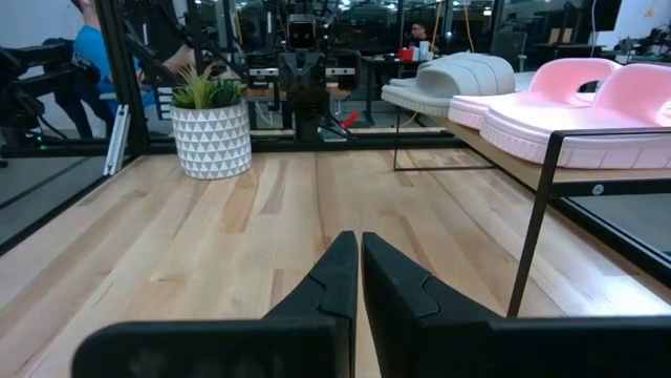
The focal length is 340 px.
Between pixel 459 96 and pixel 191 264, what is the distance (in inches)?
14.00

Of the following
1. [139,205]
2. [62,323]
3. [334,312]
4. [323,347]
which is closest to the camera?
[323,347]

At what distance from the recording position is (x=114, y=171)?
2.064 ft

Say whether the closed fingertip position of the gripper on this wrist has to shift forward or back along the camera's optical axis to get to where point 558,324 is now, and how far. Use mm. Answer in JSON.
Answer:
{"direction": "back", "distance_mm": 74}

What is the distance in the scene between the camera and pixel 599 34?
3.27 metres

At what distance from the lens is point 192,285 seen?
0.35 metres

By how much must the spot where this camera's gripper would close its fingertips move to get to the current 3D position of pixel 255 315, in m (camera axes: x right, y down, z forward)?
(-0.084, 0.101, 0.208)

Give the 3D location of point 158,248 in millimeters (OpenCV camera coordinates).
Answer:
(-212, 75, 414)

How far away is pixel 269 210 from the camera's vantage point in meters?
0.51

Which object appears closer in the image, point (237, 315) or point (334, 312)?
point (334, 312)

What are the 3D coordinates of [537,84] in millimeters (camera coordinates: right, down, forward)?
(236, -118, 395)

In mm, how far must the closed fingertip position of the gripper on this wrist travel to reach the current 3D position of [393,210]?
404

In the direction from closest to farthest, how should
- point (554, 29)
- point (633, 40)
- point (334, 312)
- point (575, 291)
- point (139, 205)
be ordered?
point (334, 312) → point (575, 291) → point (139, 205) → point (633, 40) → point (554, 29)

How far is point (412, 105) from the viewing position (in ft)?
1.34

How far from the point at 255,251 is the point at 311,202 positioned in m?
0.14

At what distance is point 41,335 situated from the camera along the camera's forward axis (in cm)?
29.6

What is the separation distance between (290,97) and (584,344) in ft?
1.86

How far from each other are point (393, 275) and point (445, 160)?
26.19 inches

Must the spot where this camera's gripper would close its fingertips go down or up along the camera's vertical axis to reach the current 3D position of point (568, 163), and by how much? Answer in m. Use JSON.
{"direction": "up", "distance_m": 0.034}

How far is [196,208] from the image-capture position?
1.667 feet

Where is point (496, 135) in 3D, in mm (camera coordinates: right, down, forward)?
(125, -38, 262)

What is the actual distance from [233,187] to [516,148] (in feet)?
1.48

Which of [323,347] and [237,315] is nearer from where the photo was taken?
[323,347]

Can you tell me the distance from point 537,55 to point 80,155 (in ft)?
14.56

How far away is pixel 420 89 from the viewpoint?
439 millimetres

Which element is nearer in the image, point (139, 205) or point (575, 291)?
point (575, 291)

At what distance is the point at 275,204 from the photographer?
52.3 cm
